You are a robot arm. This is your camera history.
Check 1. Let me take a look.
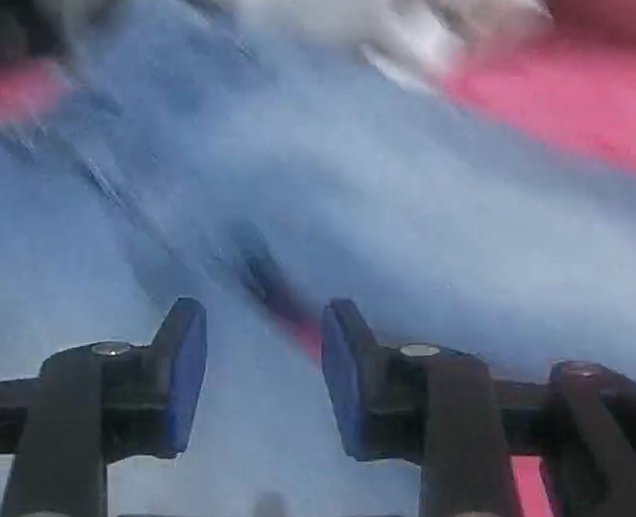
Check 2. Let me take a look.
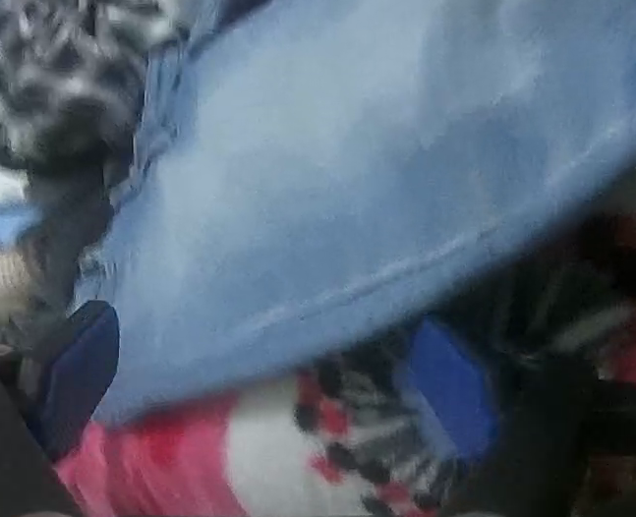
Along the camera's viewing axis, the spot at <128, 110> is 63.9 centimeters out.
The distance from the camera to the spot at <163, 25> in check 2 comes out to 66.3 centimeters.
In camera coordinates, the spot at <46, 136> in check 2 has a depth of 62.8 centimeters.
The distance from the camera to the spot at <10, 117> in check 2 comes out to 63.8 centimeters.
